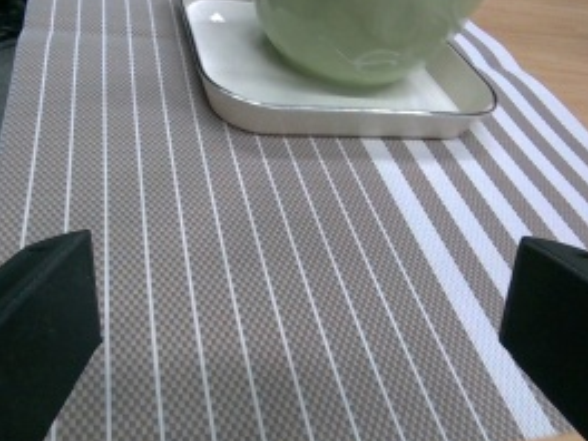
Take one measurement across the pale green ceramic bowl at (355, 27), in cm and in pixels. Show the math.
Actual size ≈ 9.2 cm
Edges: (263, 31), (459, 31)
Size in the image = 459 − 263 = 196 px
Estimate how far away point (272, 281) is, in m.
0.16
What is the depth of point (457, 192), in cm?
21.4
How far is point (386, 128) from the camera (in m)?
0.22
